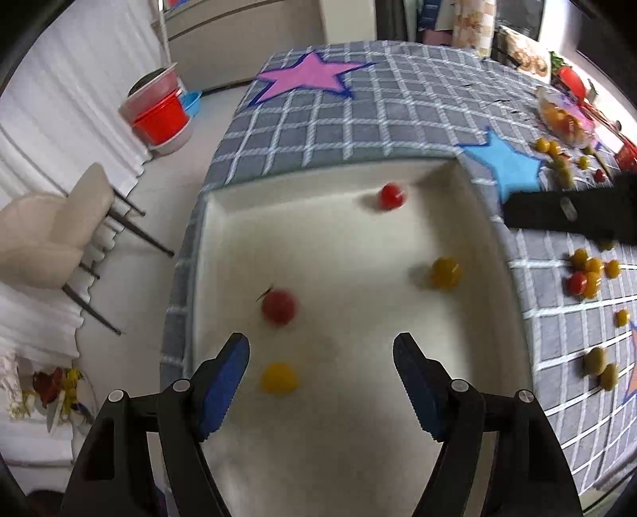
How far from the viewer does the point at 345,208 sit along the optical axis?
0.623 ft

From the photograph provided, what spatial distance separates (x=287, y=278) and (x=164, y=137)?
149.5cm

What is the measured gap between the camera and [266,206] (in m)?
0.20

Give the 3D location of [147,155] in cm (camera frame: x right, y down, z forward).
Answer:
(-111.3, -74.6, 115.4)

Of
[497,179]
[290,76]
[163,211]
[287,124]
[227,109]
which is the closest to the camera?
[497,179]

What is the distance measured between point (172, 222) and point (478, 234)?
1134mm

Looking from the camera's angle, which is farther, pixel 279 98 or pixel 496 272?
pixel 279 98

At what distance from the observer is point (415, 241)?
17.2cm

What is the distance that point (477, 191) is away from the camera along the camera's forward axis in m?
0.14

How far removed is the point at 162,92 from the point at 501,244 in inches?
60.21

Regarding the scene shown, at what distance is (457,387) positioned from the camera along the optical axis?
0.07 m

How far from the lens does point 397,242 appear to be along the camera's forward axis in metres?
0.17

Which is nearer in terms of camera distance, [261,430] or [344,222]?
[261,430]

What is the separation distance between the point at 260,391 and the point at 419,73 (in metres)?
0.47

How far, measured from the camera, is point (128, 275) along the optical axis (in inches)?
35.07

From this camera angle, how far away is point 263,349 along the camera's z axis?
0.513 ft

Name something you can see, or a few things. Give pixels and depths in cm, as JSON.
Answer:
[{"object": "tray", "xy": [487, 225], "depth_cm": 14.1}, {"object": "yellow fruit", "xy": [279, 378], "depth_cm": 13.3}]

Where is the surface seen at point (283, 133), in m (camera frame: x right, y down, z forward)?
(-0.042, -0.153, 0.241)
